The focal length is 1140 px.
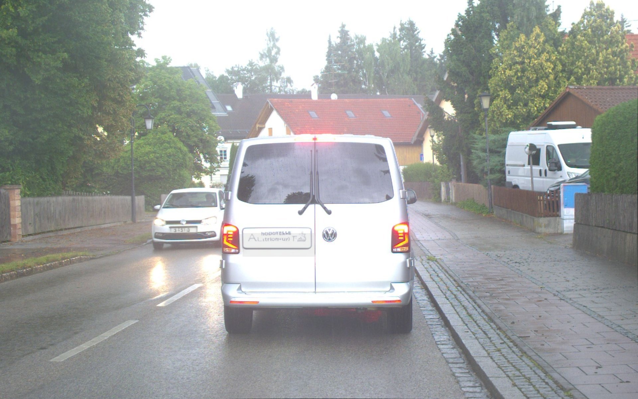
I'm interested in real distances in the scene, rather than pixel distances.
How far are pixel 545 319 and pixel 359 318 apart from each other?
2304 mm

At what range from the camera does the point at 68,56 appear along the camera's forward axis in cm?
2841

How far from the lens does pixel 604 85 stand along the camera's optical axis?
4080 centimetres

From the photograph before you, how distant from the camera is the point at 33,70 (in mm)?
28943

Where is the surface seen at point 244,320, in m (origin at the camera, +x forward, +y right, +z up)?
(10.36, -0.66, -1.12)

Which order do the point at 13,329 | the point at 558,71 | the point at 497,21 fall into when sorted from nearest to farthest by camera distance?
1. the point at 13,329
2. the point at 558,71
3. the point at 497,21

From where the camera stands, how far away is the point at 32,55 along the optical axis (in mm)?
28525

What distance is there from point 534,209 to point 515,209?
495 centimetres

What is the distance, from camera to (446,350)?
10260 millimetres

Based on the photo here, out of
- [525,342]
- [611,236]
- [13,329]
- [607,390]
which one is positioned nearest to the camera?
[607,390]

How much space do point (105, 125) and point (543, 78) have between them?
16.2 m

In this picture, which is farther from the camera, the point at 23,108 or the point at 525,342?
the point at 23,108

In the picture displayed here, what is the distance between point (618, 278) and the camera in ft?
50.8

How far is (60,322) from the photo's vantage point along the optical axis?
40.9ft

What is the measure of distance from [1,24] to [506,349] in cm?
2089

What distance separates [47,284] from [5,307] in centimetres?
305

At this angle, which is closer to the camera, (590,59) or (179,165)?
(590,59)

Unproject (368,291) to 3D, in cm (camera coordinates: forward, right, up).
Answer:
(1039, 47, -87)

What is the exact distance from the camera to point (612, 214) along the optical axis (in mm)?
19560

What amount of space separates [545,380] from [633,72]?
35304 millimetres

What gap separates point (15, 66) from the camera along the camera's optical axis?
27.9m

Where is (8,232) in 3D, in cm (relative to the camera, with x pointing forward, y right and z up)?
(2795, -757, -91)

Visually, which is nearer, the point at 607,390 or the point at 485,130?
the point at 607,390
